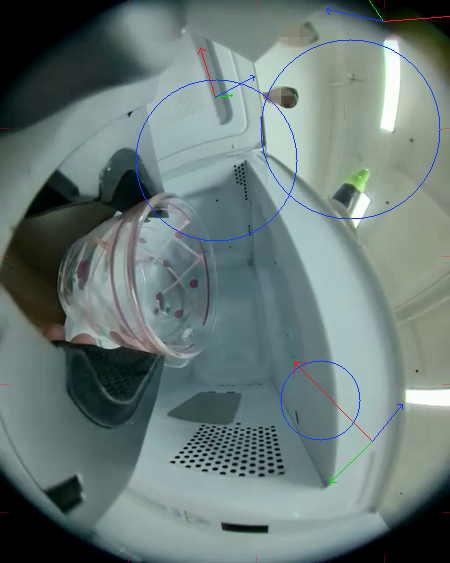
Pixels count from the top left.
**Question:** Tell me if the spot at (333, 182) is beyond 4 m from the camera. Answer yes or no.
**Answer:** no

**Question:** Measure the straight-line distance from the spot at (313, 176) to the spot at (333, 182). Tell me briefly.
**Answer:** Taking depth into account, the spot at (313, 176) and the spot at (333, 182) are 0.54 m apart.

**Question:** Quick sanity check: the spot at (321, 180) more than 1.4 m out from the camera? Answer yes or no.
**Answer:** yes

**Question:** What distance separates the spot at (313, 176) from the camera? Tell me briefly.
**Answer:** The spot at (313, 176) lies at roughly 2.25 m from the camera.

